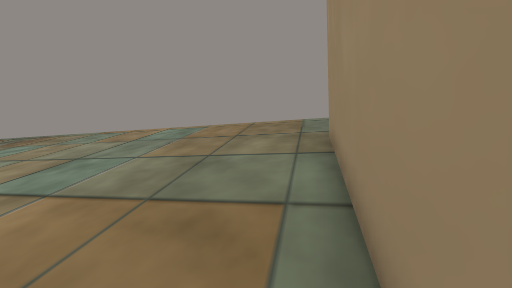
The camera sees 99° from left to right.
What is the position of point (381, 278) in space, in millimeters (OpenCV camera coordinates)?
(66, 71, 116)

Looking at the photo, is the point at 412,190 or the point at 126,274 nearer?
the point at 412,190

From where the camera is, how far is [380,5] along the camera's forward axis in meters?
0.100

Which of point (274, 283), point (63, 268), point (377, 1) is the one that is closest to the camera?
point (377, 1)

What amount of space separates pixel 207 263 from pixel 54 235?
0.524ft

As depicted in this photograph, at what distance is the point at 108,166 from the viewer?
15.79 inches

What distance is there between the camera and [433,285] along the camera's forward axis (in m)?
0.064

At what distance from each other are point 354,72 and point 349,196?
116 mm

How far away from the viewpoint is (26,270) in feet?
0.521

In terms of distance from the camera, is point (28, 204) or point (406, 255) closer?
point (406, 255)

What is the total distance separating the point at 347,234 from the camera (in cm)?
16.1

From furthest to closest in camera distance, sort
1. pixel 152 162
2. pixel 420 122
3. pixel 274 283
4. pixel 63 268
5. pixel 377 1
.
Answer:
pixel 152 162, pixel 63 268, pixel 274 283, pixel 377 1, pixel 420 122

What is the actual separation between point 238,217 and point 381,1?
17.9cm

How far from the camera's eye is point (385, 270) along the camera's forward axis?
10.8 cm

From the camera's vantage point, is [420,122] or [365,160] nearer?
[420,122]

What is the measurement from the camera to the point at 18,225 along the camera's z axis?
22.4 cm

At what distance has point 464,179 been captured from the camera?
0.049 metres

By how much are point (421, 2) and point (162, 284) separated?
7.11 inches

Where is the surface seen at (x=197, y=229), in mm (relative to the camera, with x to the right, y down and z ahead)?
(-50, 73, 186)

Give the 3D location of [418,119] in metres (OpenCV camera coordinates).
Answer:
(0.051, -0.008, 0.069)

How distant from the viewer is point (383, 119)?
102 millimetres

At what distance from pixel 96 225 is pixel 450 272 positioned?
0.257m

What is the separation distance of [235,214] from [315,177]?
11.2cm
